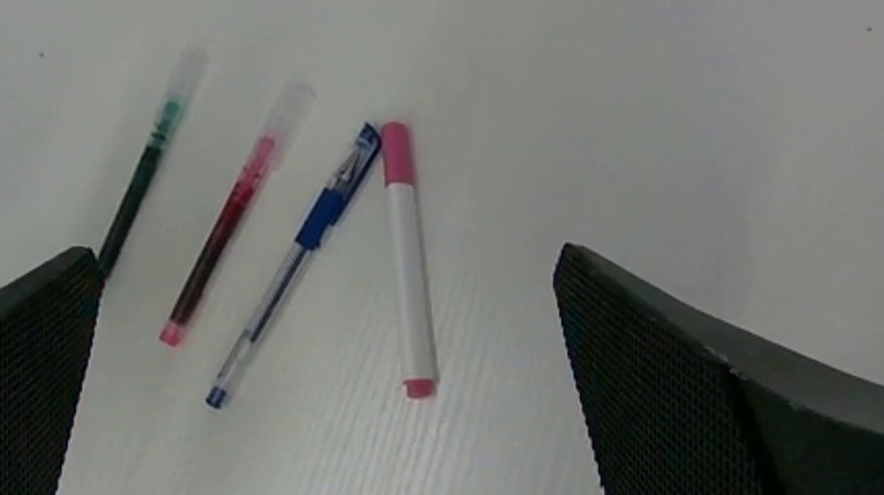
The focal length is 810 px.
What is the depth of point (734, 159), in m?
0.317
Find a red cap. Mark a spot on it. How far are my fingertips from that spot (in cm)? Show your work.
Where the fingertips would meet: pixel (323, 268), depth ≈ 14.9 cm
Red cap: pixel (399, 163), depth ≈ 36.8 cm
Forward = object depth - fingertip depth = 36.8 - 14.9 = 21.9 cm
Right of the fingertips ≈ 3.2 cm
Down from the fingertips ≈ -1.7 cm
Straight-line distance = √(forward² + right² + down²) = √(21.9² + 3.2² + (-1.7)²) = 22.2 cm
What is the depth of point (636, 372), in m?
0.111
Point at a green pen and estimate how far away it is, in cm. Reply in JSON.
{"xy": [188, 70], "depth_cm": 44.1}
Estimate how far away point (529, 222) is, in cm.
34.1
